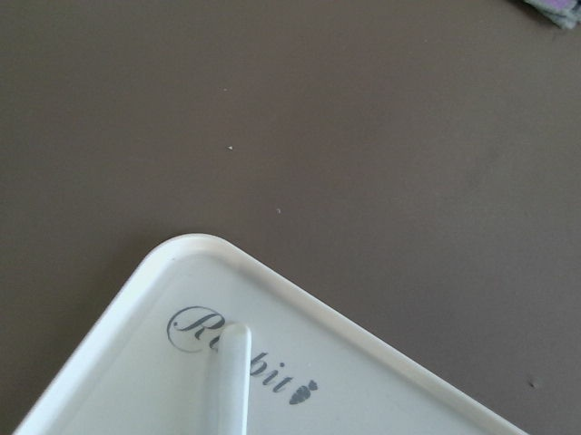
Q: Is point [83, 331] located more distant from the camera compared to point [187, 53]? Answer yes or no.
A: no
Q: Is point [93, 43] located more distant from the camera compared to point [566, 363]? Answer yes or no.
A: yes
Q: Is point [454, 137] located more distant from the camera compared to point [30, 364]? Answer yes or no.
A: yes
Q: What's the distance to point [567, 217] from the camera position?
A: I'd say 25.9 cm.
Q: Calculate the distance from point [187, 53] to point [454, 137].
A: Somewhere around 18.8 cm.
